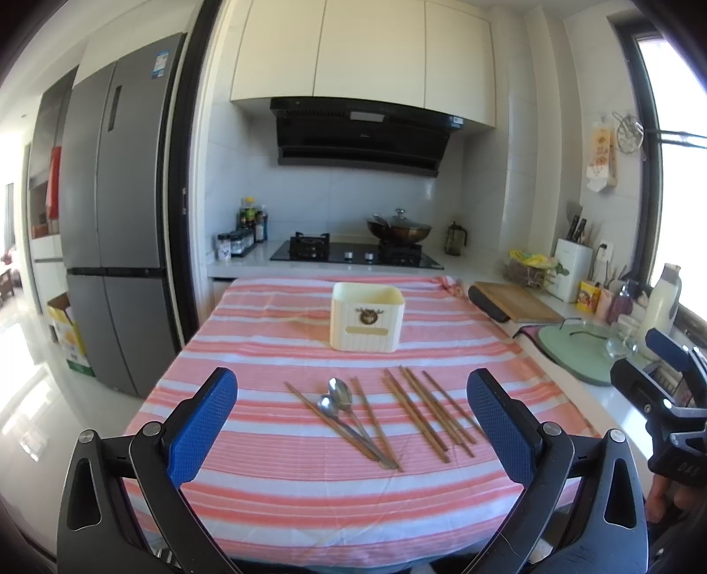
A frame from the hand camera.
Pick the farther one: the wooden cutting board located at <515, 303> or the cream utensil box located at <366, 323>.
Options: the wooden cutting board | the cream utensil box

the wooden cutting board

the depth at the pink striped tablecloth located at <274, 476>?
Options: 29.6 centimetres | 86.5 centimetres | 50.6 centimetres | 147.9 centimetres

29.6 centimetres

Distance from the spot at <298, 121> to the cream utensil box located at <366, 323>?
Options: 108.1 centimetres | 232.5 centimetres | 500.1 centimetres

108.1 centimetres

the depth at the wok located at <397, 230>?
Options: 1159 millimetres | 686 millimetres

1159 millimetres

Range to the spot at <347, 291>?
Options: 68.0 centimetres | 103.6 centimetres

68.0 centimetres

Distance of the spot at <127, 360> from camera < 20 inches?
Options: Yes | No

No

